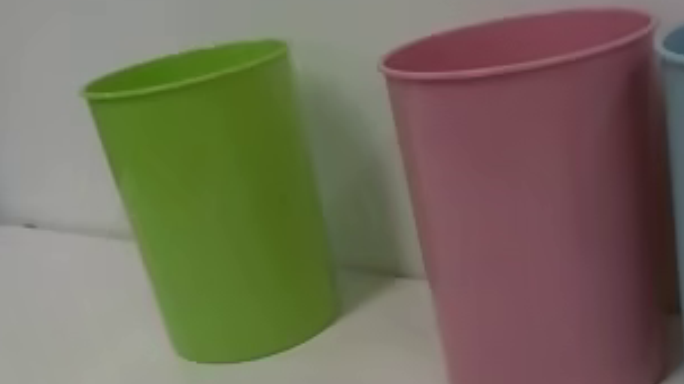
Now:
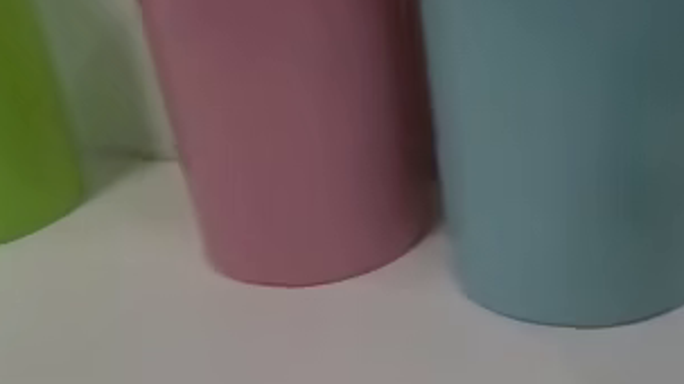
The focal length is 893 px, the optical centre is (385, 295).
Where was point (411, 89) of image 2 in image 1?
[655, 240]
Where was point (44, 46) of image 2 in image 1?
[314, 180]
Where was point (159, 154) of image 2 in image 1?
[406, 273]
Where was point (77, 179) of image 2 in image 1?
[334, 297]
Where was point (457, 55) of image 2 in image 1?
out of view
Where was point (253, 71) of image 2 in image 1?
[506, 227]
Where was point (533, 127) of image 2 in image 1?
out of view
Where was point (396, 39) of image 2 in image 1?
[642, 196]
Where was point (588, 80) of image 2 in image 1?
out of view
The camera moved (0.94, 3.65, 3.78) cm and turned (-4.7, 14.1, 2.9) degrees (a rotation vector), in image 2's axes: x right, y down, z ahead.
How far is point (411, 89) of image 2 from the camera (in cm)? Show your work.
Same point in image 1: (655, 240)
Lens distortion: small
With the camera's turn undone = (655, 240) rotated by (4.7, -14.1, -2.9) degrees = (424, 162)
Shift in y = 162 − 89 = 73 px
Pixels from centre = 162 − 295 = -133 px
Depth = (focal length × move down − pixels from centre × move ahead) ÷ shift = (893 × 3.65 − (-133) × 3.78) ÷ 73 = (3259.45 − (-502.74)) ÷ 73 = 3762.19 ÷ 73 = 51.5 cm
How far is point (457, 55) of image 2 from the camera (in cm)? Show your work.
Same point in image 1: out of view, so can't triangulate
Estimated depth ≈ 41.2 cm
